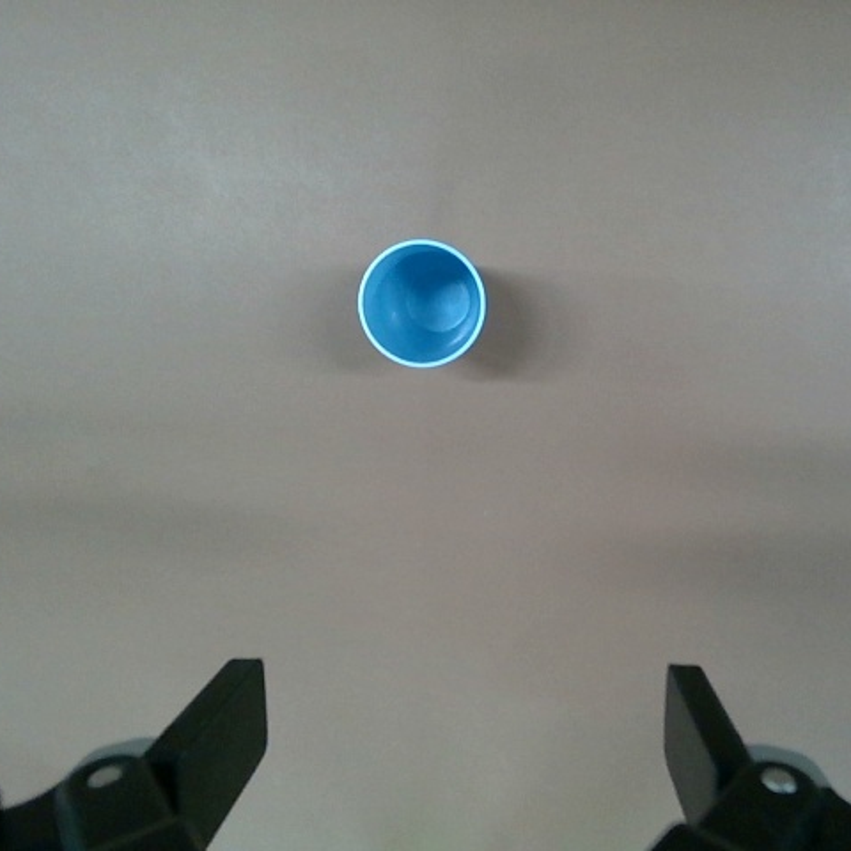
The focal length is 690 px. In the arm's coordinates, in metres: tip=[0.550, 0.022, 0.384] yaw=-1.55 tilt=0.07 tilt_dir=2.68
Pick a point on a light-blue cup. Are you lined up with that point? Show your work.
Light-blue cup: at (424, 291)
Where the gripper would land: (514, 416)
Gap right in the picture ≈ -0.066 m
Gap up in the picture ≈ 0.098 m
Picture right, in the arm's axes = (cos(yaw), sin(yaw)) = (cos(-1.55), sin(-1.55)) = (0.021, -1.000)
Picture up, in the arm's axes = (-sin(yaw), cos(yaw)) = (1.000, 0.021)
Move = gap right × picture right + gap up × picture up = -0.066 × (0.021, -1.000) + 0.098 × (1.000, 0.021) = (0.097, 0.068) m
Goal = tip + move = (0.550, 0.022) + (0.097, 0.068) = (0.647, 0.090) m
Length of the move = √(0.097² + 0.068²) = 0.118 m
Lined up (within 0.02 m)? 0.118 ≥ 0.02, so no
